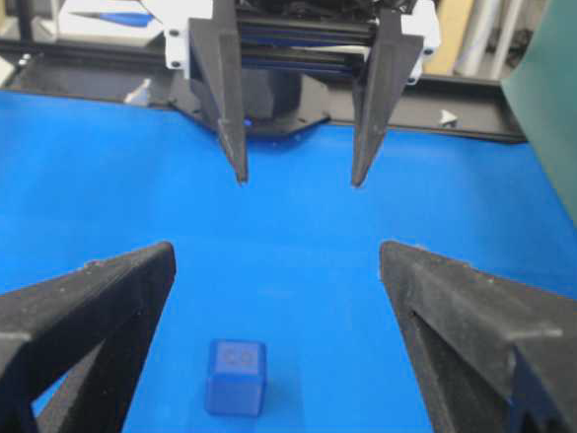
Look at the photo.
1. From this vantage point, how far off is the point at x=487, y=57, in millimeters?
2506 millimeters.
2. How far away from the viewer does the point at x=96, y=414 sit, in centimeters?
11.8 centimeters.
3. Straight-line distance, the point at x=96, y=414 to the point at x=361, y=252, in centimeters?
50.7 centimeters.
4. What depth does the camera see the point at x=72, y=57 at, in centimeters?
85.9 centimeters.
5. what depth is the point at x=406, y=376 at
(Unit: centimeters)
50.0 centimeters.
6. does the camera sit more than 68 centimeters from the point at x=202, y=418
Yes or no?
No.
